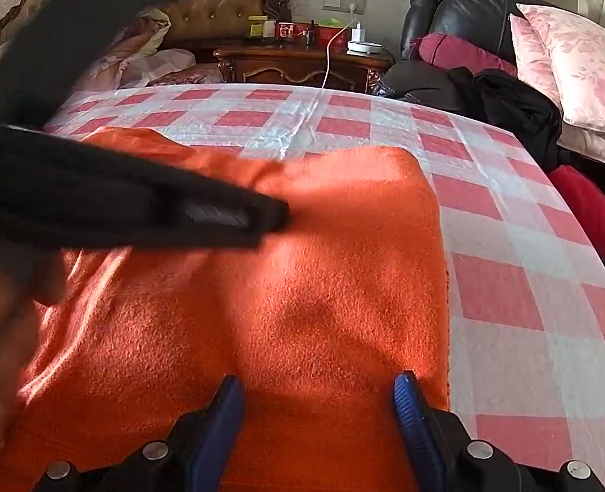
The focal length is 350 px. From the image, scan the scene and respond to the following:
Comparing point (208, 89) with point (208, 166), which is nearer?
point (208, 166)

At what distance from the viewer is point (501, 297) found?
180 mm

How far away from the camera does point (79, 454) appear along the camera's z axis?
8.5cm

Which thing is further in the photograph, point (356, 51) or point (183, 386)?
point (356, 51)

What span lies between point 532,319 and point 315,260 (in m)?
0.135

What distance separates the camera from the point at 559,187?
1.541 feet

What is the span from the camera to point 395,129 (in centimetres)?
37.3

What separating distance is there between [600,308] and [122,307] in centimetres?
29.0

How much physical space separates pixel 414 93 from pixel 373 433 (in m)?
0.653

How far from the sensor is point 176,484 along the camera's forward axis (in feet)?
0.200

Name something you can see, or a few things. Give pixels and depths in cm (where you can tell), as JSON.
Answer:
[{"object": "orange pants", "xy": [299, 310], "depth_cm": 12.6}, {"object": "brown wooden nightstand", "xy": [299, 68], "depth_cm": 99.9}, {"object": "round table", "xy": [533, 322], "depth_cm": 16.6}, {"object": "tall padded headboard", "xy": [218, 6]}]

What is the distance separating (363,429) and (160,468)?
0.062 meters

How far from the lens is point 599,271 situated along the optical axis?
0.684 ft

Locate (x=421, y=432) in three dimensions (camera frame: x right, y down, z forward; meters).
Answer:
(0.032, 0.049, 0.079)

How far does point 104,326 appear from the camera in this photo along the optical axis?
0.406ft

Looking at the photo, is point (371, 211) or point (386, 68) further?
point (386, 68)

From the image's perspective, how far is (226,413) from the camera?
90 mm

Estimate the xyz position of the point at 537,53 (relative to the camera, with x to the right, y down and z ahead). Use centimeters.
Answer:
(58.9, -53.9, 65.6)
